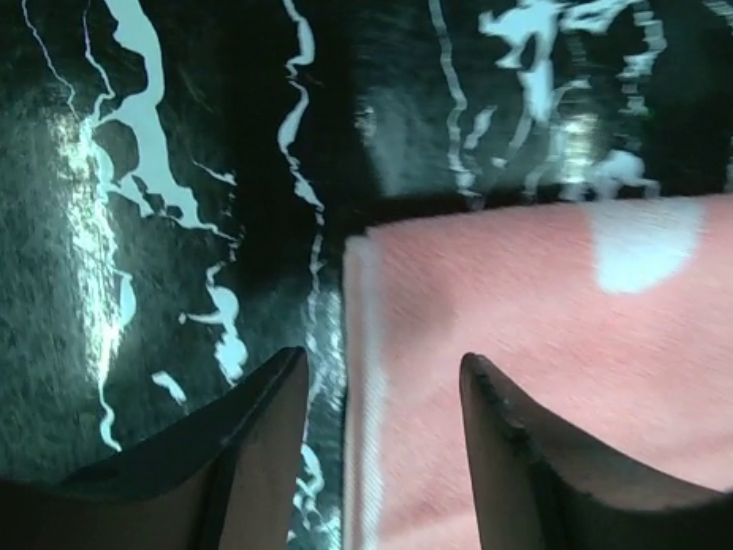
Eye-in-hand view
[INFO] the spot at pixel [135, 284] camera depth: 6.5 inches
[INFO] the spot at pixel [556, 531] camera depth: 2.5 inches
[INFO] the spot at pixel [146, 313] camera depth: 6.6 inches
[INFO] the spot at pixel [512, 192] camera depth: 6.9 inches
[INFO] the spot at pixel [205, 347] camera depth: 6.9 inches
